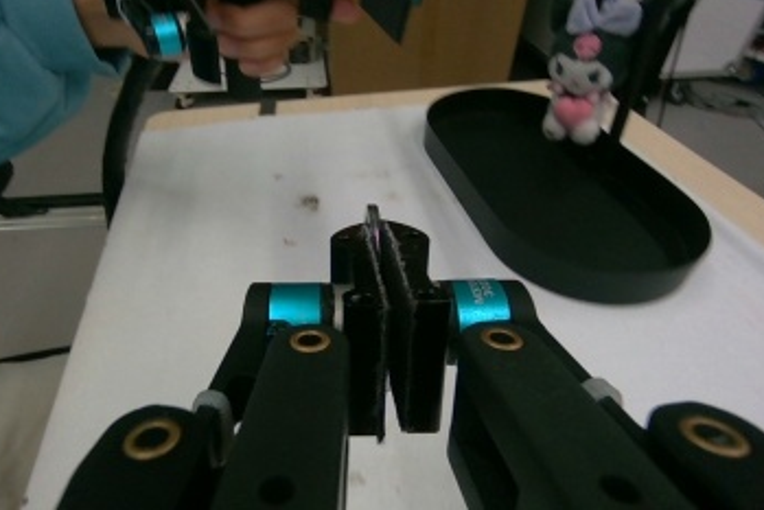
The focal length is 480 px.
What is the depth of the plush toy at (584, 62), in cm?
36.2
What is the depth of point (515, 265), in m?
0.341
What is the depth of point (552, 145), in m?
0.478
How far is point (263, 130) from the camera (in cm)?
52.3
